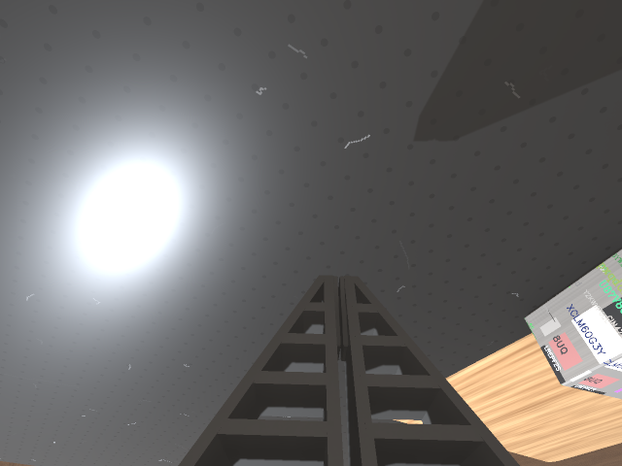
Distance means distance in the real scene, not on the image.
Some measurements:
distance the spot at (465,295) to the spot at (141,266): 17.9 cm
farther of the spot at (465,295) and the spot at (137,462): the spot at (137,462)
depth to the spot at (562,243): 17.6 cm
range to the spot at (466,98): 12.7 cm
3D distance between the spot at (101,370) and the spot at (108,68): 22.4 cm
